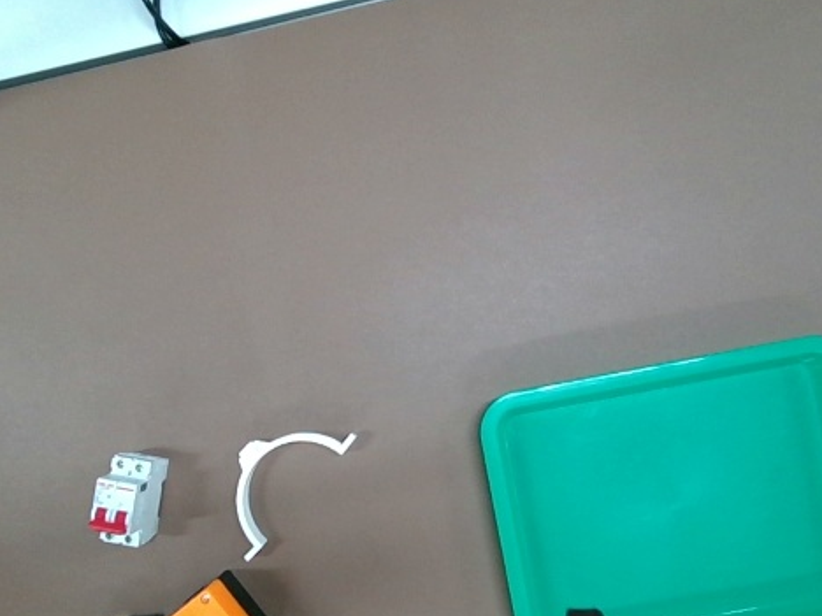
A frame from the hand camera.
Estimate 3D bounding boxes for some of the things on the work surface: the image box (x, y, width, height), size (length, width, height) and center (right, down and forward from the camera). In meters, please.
- white circuit breaker: [88, 453, 81, 95]; [0.078, 0.044, 0.061]; [-0.252, 0.171, 0.599] m
- white curved plastic part: [235, 432, 122, 130]; [0.146, 0.072, 0.020]; [-0.126, 0.153, 0.616] m

